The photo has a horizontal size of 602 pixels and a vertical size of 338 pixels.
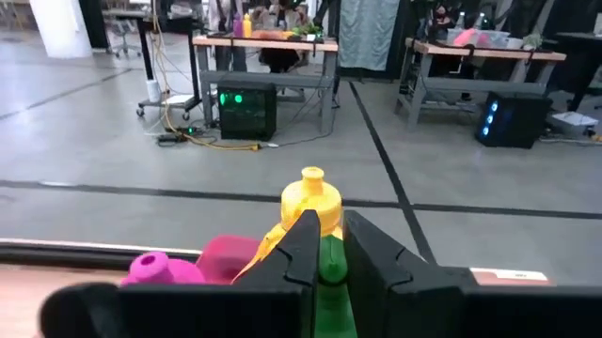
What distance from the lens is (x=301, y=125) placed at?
3.387 metres

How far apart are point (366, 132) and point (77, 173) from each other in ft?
8.612

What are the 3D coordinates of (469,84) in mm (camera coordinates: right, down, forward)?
(1729, -886, 3105)

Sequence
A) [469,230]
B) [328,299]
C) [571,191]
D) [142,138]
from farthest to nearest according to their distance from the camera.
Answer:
[142,138] > [571,191] > [469,230] > [328,299]

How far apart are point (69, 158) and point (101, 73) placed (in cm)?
299.3

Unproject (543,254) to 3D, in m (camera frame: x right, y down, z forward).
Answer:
(1.390, 0.485, 1.736)

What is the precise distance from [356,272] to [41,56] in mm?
7130

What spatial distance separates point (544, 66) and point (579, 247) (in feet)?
7.140

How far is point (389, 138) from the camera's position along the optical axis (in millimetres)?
3184

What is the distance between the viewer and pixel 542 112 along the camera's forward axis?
9.734 feet

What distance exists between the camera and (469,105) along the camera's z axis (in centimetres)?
368.6

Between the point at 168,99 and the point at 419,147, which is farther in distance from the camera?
the point at 168,99

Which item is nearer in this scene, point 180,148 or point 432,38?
point 180,148

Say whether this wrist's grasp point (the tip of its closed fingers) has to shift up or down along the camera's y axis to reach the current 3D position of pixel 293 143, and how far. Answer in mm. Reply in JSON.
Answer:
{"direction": "up", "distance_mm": 283}

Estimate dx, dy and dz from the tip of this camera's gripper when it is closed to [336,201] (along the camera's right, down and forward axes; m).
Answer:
(0.017, 0.005, 0.128)

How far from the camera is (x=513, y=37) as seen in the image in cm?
322.8

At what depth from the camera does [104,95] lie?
3920 mm

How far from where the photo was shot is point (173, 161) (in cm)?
250.2

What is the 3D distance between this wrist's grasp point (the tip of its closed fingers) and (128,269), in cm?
38.7

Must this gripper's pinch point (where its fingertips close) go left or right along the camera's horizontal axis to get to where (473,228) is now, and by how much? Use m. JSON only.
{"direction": "right", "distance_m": 1.083}

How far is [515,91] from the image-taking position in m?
3.140

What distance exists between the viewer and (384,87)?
5132 mm

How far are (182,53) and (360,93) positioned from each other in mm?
2636

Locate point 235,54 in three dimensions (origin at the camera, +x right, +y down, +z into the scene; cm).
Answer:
(-64.2, -114.2, 300.6)

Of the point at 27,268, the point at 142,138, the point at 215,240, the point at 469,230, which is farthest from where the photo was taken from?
the point at 142,138

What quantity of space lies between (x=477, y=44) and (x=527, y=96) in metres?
0.711

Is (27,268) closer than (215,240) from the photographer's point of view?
No
